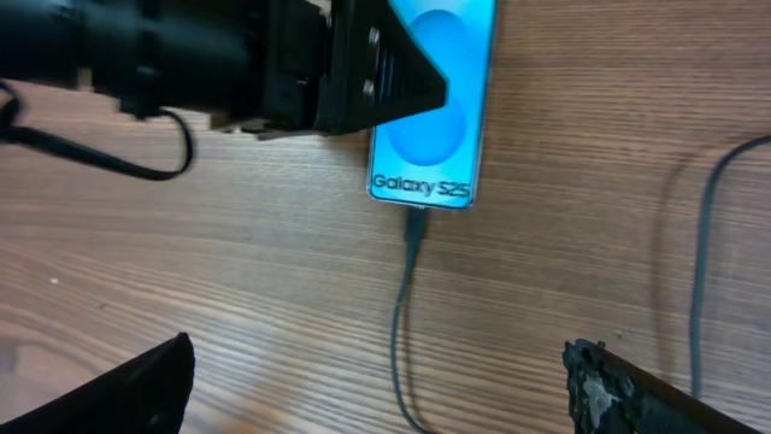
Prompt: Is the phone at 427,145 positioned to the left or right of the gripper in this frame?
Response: Right for the phone at 427,145.

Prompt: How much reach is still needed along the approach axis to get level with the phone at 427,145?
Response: Approximately 174 mm.

